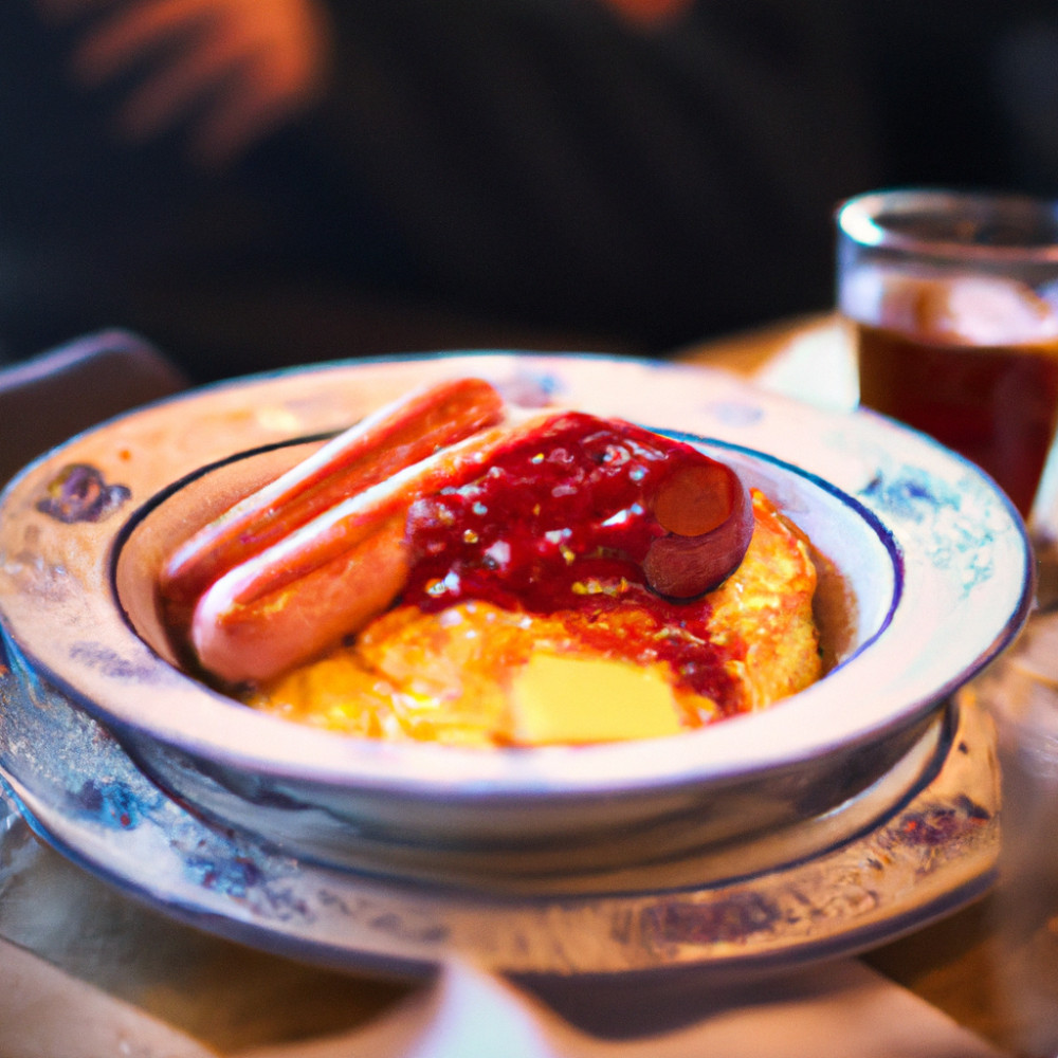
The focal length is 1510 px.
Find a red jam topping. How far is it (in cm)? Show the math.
Pixel: (568, 543)
Edges: (444, 489), (727, 654)
Span in pixels = sqrt((727 - 444)**2 + (654 - 489)**2) = 328 px
Actual span ~ 7.3 cm
Distance from the camera = focal length * actual span / span in pixels = 1510 * 7.3 / 328 = 33.6 cm
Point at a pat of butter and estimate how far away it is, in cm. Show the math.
Pixel: (589, 701)
Edges: (511, 699), (674, 706)
Span in pixels = sqrt((674 - 511)**2 + (706 - 699)**2) = 163 px
Actual span ~ 3.2 cm
Distance from the camera = focal length * actual span / span in pixels = 1510 * 3.2 / 163 = 29.6 cm
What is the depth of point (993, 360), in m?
0.433
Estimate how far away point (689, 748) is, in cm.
26.0
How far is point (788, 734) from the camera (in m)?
0.262
